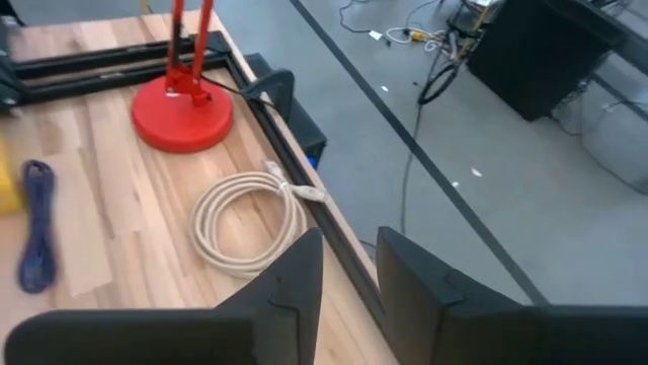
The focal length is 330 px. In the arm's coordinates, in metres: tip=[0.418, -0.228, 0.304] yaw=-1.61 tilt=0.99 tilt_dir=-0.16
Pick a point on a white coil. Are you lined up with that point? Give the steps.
White coil: at (248, 219)
Where the gripper would land if it went straight down: (279, 364)
Offset right in the picture ~ -0.056 m
Offset up in the picture ~ 0.172 m
Picture right, in the arm's axes = (cos(yaw), sin(yaw)) = (cos(-1.61), sin(-1.61)) = (-0.039, -0.999)
Picture up, in the arm's axes = (-sin(yaw), cos(yaw)) = (0.999, -0.039)
Move = offset right * picture right + offset up * picture up = -0.056 * (-0.039, -0.999) + 0.172 * (0.999, -0.039) = (0.174, 0.049) m
Target = tip + move = (0.418, -0.228) + (0.174, 0.049) = (0.592, -0.179) m
Length of the move = sqrt(0.174**2 + 0.049**2) = 0.181 m
Lined up (within 0.02 m)? 0.181 >= 0.02, so no
